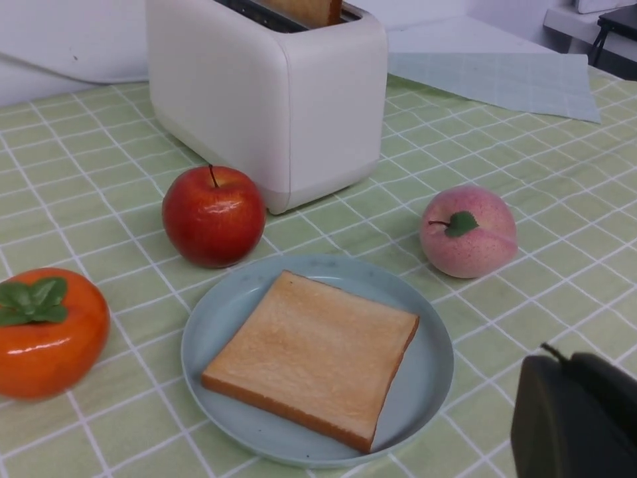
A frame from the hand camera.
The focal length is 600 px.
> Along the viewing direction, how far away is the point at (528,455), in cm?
11 cm
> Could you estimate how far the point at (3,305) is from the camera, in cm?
36 cm
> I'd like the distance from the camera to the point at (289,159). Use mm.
491 mm
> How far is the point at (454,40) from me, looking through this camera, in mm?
971 mm
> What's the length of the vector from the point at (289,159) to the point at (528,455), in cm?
40 cm
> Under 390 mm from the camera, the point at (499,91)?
No
